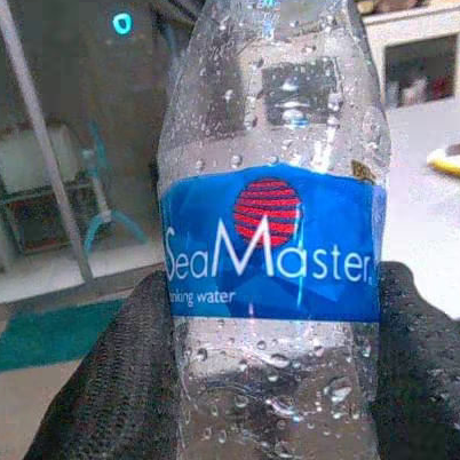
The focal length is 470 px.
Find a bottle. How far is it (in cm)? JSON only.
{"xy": [275, 147], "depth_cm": 7.9}
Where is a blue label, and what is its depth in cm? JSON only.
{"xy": [277, 242], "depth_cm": 7.6}
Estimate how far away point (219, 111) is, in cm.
8.6
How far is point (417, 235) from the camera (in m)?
0.46
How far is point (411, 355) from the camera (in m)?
0.07
